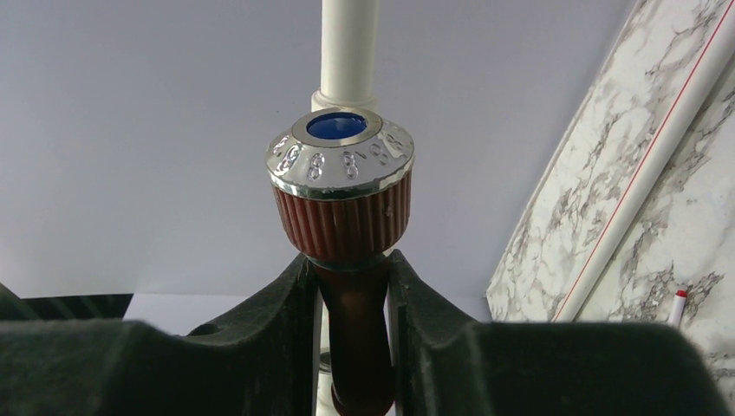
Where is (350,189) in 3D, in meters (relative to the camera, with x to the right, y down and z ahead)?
(-0.005, -0.005, 0.093)

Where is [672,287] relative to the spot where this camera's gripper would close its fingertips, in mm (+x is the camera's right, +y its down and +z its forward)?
(349, 69, 273)

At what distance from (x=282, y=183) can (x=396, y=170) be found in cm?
3.0

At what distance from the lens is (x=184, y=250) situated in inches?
32.93

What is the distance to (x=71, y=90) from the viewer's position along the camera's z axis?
0.559 m

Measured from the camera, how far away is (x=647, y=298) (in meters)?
0.456

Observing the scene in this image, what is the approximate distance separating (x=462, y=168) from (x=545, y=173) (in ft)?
0.524

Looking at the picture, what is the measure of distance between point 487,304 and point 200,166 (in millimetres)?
790

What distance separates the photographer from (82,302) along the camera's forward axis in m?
2.415

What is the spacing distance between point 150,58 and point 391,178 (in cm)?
57.7

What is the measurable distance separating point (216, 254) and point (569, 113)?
30.15 inches

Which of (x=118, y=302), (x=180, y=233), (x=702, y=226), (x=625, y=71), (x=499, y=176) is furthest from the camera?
(x=118, y=302)

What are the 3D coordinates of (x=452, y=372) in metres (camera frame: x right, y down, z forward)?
(0.010, 0.020, 0.046)

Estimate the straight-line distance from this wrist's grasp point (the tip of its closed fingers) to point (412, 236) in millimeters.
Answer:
700

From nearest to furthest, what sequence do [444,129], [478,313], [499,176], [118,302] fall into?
[444,129] → [499,176] → [478,313] → [118,302]

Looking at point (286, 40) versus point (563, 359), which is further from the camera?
point (286, 40)

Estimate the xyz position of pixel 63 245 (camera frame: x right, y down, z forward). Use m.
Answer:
(-0.662, 0.077, 0.804)

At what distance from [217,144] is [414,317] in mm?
633

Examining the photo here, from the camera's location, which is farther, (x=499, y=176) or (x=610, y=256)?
(x=499, y=176)

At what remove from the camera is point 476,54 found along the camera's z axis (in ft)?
1.809

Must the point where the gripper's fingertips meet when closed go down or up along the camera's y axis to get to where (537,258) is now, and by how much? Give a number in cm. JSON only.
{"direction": "down", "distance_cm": 7.5}

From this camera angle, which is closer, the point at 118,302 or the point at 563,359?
the point at 563,359

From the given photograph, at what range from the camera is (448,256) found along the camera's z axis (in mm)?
902

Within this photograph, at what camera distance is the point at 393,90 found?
1.924 feet

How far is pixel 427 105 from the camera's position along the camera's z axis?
1.993ft

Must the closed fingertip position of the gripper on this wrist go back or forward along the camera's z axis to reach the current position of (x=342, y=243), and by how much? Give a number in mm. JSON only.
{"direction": "back", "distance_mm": 46}

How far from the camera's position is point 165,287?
0.939 m
